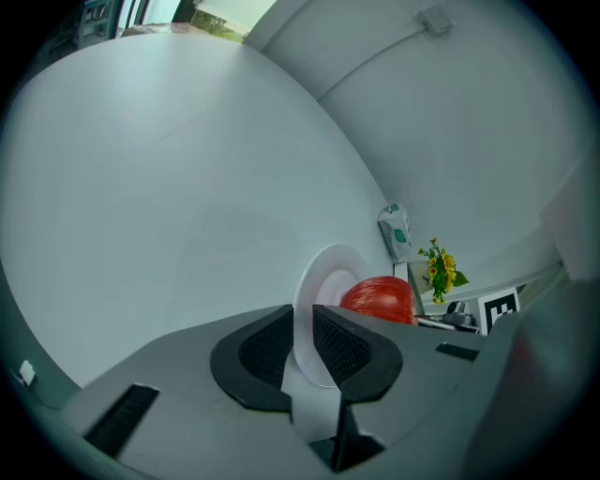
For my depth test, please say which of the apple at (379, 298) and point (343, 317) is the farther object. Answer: the apple at (379, 298)
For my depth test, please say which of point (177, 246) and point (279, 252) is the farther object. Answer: point (279, 252)
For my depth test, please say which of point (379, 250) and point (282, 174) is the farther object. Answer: point (379, 250)
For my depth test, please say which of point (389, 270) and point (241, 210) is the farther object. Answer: point (389, 270)
